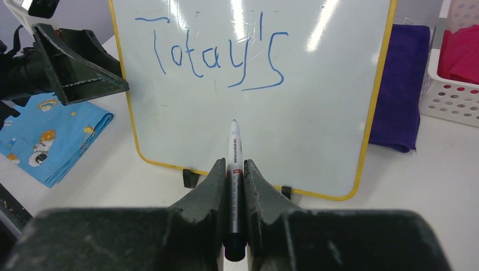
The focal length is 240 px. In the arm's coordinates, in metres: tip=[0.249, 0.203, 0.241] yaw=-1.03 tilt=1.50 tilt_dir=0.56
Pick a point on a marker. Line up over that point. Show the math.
Marker: at (235, 152)
Where the gripper would land: (235, 163)
Error right in the picture ≈ -0.002 m
Error up in the picture ≈ 0.013 m
Picture right, in the arm's axes = (cos(yaw), sin(yaw)) = (cos(-1.03), sin(-1.03)) = (0.515, -0.857)
Picture up, in the arm's axes = (-sin(yaw), cos(yaw)) = (0.857, 0.515)
Move = error right × picture right + error up × picture up = -0.002 × (0.515, -0.857) + 0.013 × (0.857, 0.515) = (0.010, 0.008) m
Goal = tip + move = (0.249, 0.203) + (0.010, 0.008) = (0.259, 0.211) m
Distance to move = √(0.010² + 0.008²) = 0.013 m
Lined up already (within 0.02 m)? 0.013 < 0.02, so yes
